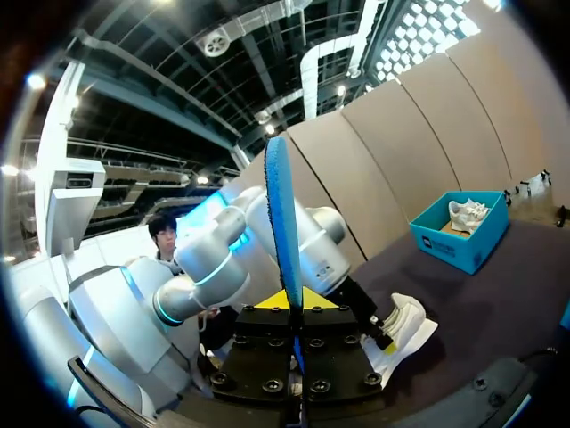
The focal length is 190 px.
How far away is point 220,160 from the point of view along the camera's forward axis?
5.914 metres

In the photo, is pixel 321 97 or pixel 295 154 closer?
pixel 295 154

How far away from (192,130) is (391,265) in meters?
5.063

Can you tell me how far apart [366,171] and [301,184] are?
0.703 meters

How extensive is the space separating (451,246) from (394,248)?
45.0cm

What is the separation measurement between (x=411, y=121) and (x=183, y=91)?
4210 mm

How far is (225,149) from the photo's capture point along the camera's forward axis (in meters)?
5.629

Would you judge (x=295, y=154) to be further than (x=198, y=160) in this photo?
No

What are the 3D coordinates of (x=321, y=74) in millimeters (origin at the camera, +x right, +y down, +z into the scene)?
(764, -4539, 4559)

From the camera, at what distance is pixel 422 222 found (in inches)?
28.66

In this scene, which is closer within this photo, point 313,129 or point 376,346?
point 376,346

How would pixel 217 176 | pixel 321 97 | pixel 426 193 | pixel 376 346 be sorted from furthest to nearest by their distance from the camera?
1. pixel 217 176
2. pixel 321 97
3. pixel 426 193
4. pixel 376 346

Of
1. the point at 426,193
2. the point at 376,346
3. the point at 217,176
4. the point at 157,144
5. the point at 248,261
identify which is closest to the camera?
the point at 376,346

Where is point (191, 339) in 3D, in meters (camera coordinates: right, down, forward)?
(-0.338, 0.384, 0.439)

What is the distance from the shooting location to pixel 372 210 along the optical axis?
1.798 metres

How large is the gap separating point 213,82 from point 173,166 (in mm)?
3021

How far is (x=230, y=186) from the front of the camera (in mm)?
2015

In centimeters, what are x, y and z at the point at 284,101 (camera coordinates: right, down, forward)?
(-38.1, -346.0, 470.9)

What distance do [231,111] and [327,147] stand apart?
4397 mm

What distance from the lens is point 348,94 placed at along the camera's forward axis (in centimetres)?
524.5

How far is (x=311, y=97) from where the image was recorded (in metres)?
4.806

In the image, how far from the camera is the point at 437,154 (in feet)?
4.974

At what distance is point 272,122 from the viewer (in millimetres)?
5544
